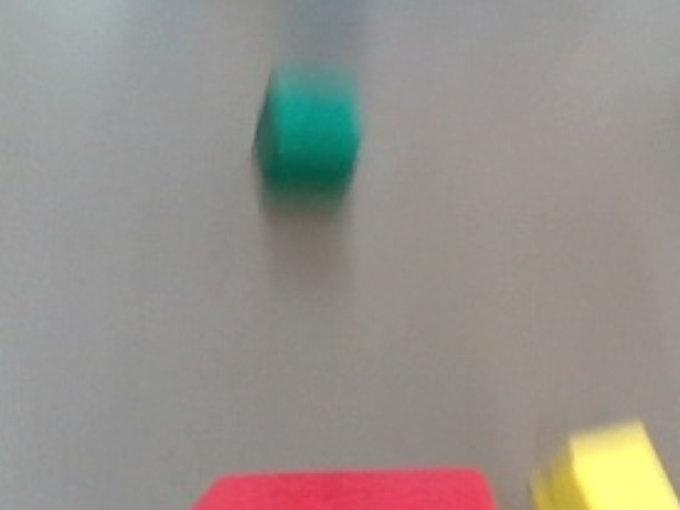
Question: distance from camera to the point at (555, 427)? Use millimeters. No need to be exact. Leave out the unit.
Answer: 530

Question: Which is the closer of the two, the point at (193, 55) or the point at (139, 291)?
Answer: point at (139, 291)

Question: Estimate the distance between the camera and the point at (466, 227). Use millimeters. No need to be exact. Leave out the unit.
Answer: 603

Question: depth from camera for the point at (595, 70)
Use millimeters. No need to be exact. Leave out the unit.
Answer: 753

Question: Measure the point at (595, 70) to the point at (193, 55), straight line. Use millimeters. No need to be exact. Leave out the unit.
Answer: 324

